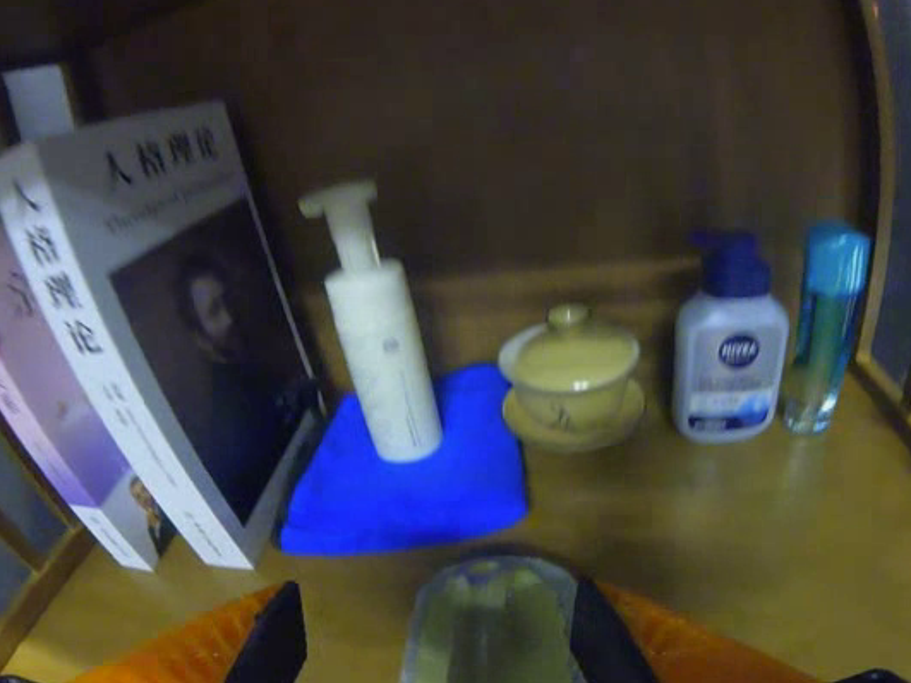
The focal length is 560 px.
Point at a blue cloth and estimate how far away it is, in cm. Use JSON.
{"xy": [368, 507], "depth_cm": 28.2}
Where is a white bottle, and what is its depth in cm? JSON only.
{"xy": [733, 321], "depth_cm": 25.4}
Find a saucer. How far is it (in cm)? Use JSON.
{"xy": [536, 433], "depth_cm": 31.7}
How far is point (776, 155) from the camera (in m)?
0.28
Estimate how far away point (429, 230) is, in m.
0.35
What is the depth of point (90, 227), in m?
0.19
